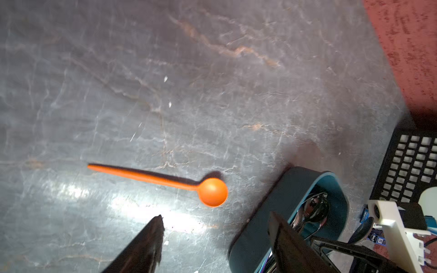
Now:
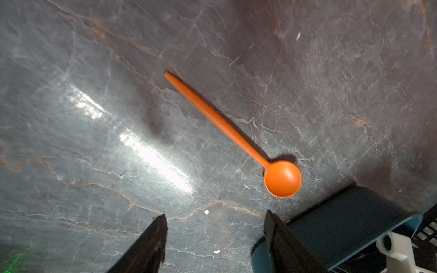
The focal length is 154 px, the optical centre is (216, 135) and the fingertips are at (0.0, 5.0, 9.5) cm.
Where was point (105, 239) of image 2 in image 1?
out of view
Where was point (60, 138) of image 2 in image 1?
[29, 236]
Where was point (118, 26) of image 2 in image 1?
[48, 155]
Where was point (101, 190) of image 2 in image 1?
[71, 260]
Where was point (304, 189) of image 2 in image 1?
[244, 190]
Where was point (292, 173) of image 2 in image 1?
[215, 185]
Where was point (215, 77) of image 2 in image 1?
[123, 152]
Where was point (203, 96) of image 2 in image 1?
[121, 166]
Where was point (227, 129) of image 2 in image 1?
[150, 178]
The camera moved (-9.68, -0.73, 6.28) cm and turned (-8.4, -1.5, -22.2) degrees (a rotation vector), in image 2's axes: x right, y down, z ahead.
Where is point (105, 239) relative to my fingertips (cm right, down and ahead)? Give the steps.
Same point in image 1: out of view, so can't triangulate
Depth by eye ≈ 14.9 cm
Right of the camera ≈ -10.8 cm
Down from the camera ≈ 9.5 cm
Offset = (right, down, depth) − fingertips = (-10.8, 9.5, 14.9) − (0.0, 5.0, 9.5) = (-10.8, 4.5, 5.4) cm
Would the fingertips close on that exact spot? no
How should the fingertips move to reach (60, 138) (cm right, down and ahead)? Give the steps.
Same point in image 1: (29, 236)
Lens distortion: small
Corrected for the turn = (29, 236) rotated by (8.4, 1.5, 22.2) degrees = (29, 136)
Disparity in x = 29 − 60 = -31 px
Pixels from centre = 29 − 216 = -187 px
Depth = (focal length × move right − pixels from centre × move ahead) ÷ disparity = (154 × (-9.68) − (-187) × 6.28) ÷ (-31) = (-1490.72 − (-1174.36)) ÷ (-31) = -316.36 ÷ (-31) = 10.2 cm
Right of the camera = (x − centre x) × depth ÷ focal length = (60 − 216) × 10.2 ÷ 154 = -10.3 cm
Down from the camera = (y − centre y) × depth ÷ focal length = (138 − 135) × 10.2 ÷ 154 = 0.2 cm
Offset = (right, down, depth) − fingertips = (-10.3, 0.2, 10.2) − (0.0, 5.0, 9.5) = (-10.3, -4.8, 0.7) cm
Would the fingertips close on that exact spot? no
